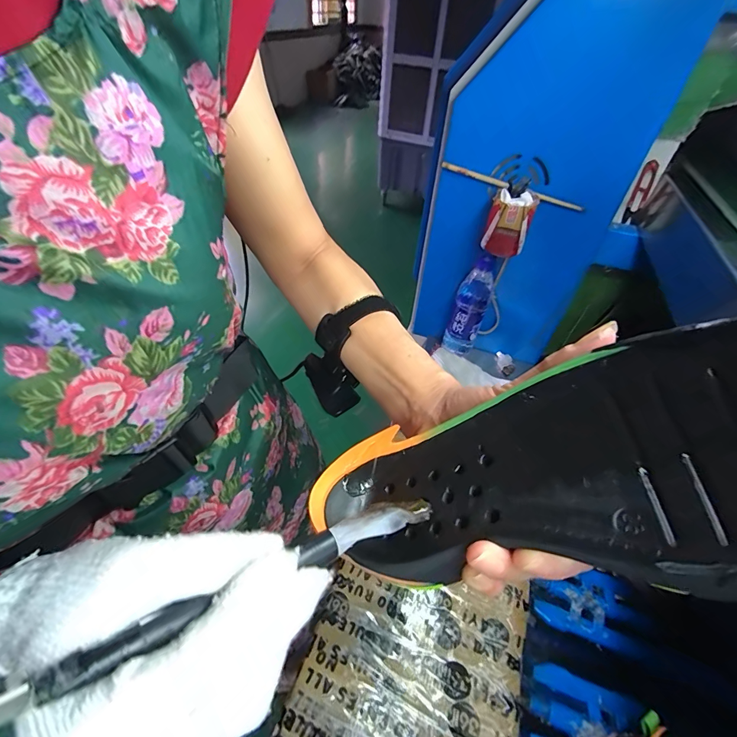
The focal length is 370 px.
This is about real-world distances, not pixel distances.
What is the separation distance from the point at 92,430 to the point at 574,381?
0.773 feet

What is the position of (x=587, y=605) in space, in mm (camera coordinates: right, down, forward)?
(300, 324, 506)

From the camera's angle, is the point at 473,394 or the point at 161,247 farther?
the point at 473,394

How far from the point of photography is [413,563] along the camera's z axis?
181mm

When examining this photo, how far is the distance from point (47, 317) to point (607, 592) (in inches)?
26.48

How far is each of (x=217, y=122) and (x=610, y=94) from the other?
644mm

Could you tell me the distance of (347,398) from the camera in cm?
35.5

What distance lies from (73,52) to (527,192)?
0.58 m

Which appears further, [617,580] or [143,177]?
[617,580]

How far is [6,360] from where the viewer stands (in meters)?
0.14

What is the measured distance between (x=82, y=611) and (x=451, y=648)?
17.12 inches

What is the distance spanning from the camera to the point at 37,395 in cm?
15.4

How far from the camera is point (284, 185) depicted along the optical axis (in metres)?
0.28

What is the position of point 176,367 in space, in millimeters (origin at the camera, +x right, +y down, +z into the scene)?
(-109, -1, 211)

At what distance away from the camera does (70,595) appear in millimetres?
145

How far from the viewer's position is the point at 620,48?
1.742 ft

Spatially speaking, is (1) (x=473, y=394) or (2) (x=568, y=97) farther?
(2) (x=568, y=97)

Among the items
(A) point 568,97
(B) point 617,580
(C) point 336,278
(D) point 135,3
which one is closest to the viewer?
(D) point 135,3

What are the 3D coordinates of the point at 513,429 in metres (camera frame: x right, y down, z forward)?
(0.075, 0.031, 0.191)

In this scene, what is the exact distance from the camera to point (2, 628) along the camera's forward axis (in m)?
0.16

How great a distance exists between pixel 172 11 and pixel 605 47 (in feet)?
2.20

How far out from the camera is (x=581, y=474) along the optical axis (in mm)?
163

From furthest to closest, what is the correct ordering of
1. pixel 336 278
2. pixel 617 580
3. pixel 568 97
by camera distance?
pixel 568 97 → pixel 617 580 → pixel 336 278
